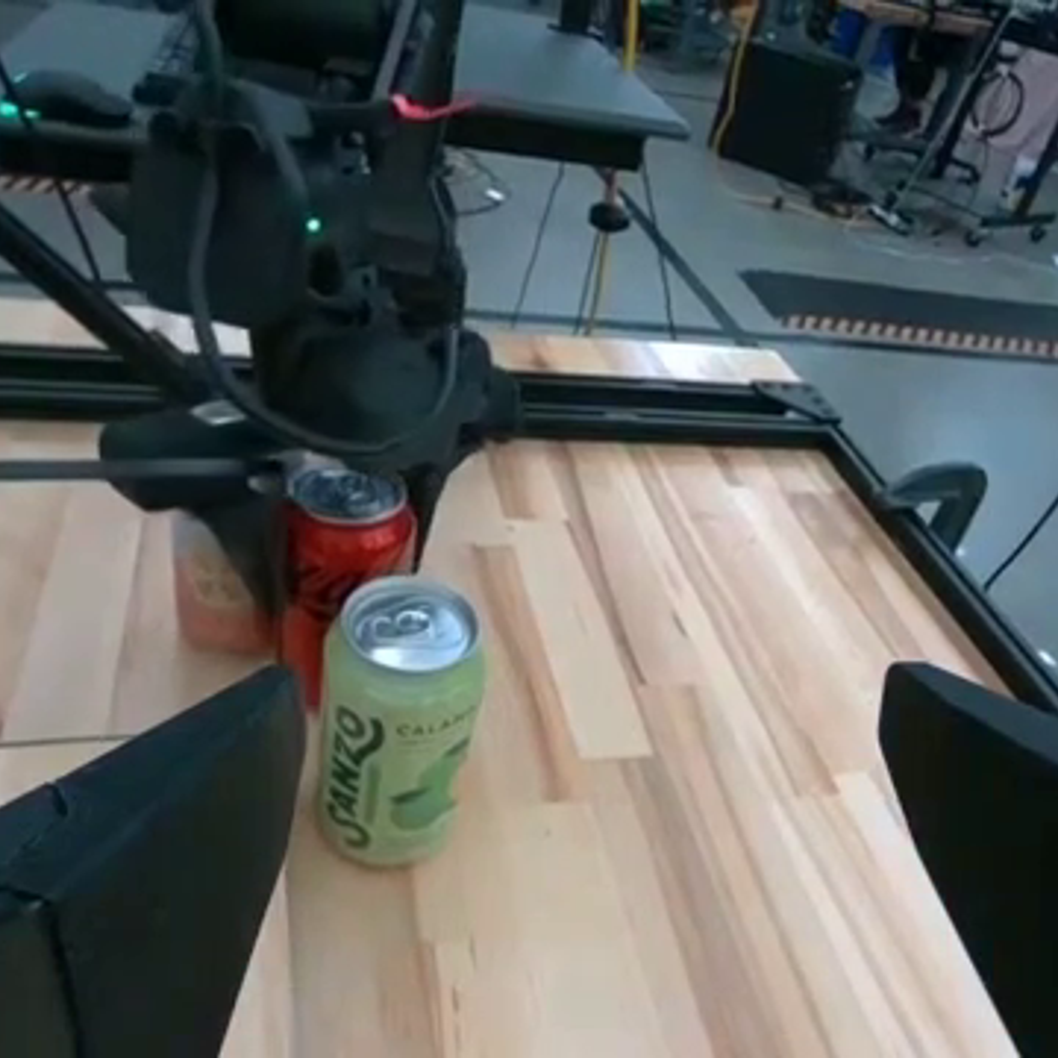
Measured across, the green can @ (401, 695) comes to 60 mm.
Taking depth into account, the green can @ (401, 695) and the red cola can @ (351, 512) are 103 mm apart.
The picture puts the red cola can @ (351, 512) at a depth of 427 mm.
